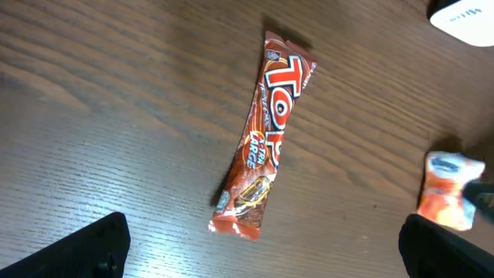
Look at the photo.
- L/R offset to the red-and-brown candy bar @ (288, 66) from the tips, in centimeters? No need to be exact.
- Best guess: 2 centimeters to the right.
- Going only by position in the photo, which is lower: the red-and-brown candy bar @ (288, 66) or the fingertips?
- The fingertips are lower in the photo.
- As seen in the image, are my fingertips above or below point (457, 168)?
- In the image, the fingertips are below point (457, 168).
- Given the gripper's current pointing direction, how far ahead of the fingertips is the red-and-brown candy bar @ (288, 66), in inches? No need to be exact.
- Estimated 6 inches.
